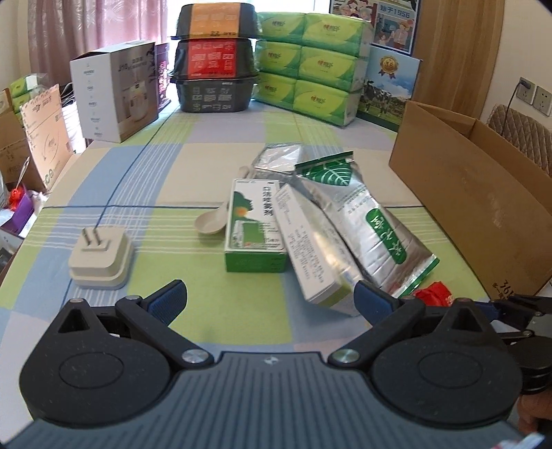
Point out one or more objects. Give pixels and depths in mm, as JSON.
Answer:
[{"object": "green box", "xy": [255, 228], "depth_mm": 242}]

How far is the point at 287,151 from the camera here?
342 mm

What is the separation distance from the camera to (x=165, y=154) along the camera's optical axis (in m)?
0.391

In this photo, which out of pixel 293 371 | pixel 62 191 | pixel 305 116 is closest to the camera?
pixel 293 371

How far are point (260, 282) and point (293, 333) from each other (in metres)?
0.057

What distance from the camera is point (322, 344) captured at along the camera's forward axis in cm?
18.8

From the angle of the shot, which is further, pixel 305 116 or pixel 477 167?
pixel 305 116

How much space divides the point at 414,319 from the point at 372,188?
1.048 ft

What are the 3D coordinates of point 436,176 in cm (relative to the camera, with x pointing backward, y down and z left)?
(-30.8, -6.1, -23.4)

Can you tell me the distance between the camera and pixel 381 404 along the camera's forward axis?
4.1cm

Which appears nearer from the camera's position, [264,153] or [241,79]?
[264,153]

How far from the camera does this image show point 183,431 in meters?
0.035

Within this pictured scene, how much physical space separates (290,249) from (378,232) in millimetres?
97

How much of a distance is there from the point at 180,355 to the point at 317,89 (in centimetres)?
56.8

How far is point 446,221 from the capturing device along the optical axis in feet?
0.972

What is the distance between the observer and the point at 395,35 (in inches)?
17.84

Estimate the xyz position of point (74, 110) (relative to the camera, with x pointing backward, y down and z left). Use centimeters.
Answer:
(-96.3, -57.3, 103.0)

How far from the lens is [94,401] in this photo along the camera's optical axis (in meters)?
0.036
